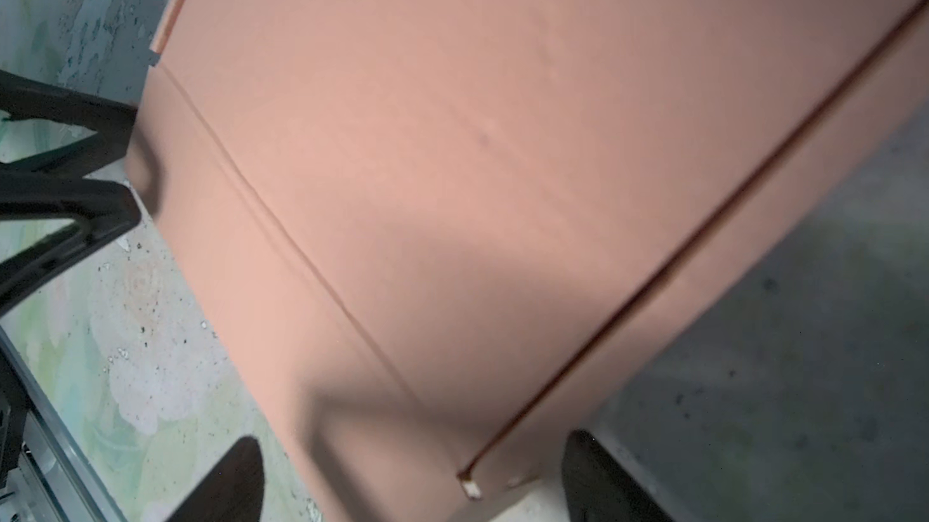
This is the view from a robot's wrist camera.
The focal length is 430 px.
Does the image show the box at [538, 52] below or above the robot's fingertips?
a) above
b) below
a) above
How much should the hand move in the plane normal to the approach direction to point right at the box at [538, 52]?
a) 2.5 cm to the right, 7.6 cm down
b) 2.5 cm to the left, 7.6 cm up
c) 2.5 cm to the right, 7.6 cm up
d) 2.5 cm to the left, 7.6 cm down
c) 2.5 cm to the right, 7.6 cm up
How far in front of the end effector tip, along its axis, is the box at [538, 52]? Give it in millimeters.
19 mm
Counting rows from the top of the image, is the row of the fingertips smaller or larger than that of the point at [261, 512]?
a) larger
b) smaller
b) smaller
